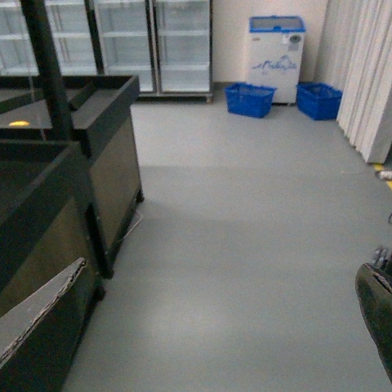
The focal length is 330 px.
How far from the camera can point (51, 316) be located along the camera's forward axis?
77 millimetres

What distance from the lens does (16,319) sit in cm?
7.2

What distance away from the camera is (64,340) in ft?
0.27

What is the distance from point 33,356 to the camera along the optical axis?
0.07 metres

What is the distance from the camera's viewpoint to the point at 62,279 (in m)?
0.09

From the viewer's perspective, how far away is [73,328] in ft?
0.29

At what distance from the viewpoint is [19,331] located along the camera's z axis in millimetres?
68

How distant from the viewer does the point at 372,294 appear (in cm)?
9.1

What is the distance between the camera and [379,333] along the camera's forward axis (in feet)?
0.29
